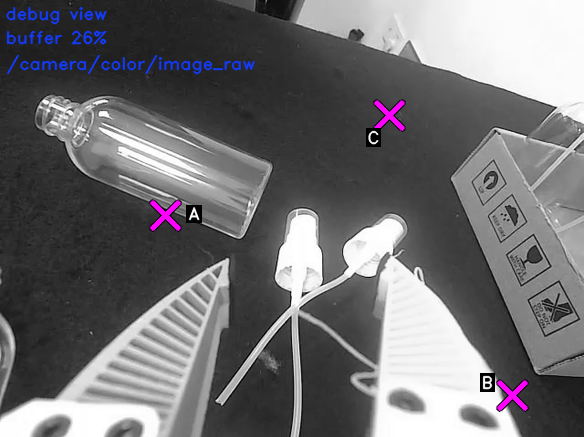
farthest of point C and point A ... Point C
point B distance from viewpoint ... 0.221 m
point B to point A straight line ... 0.208 m
